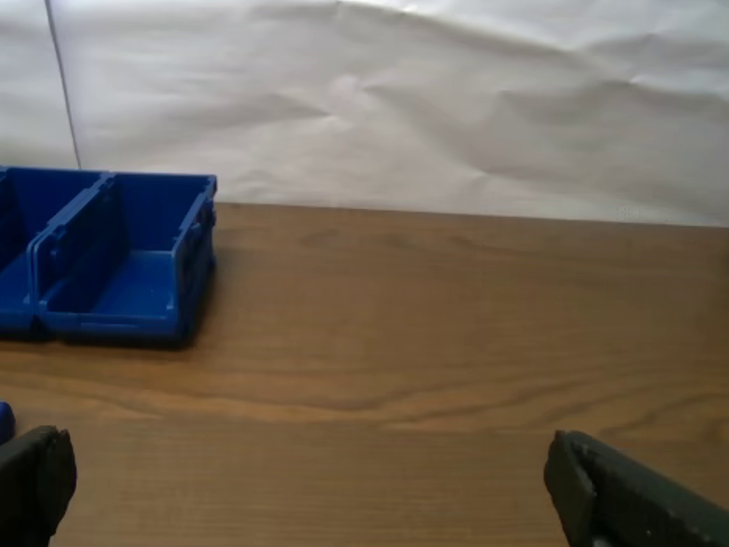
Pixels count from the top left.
estimated depth of pixel x=229, y=61: 52 cm
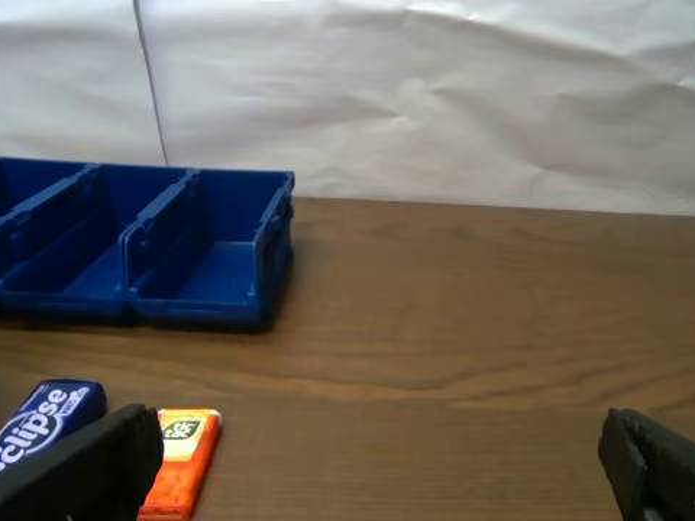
estimated depth of pixel x=513, y=28: 50 cm
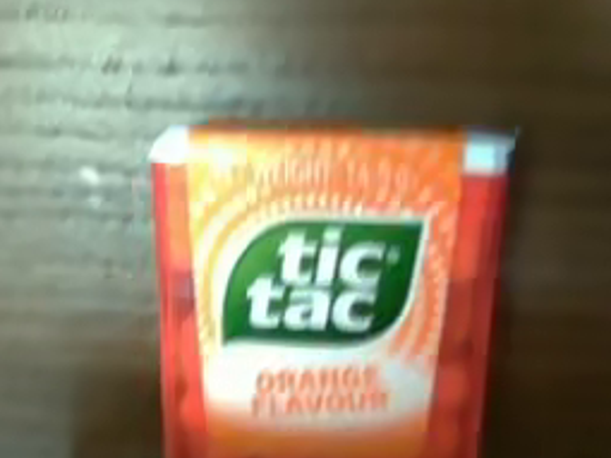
estimated depth of pixel x=319, y=269: 8 cm
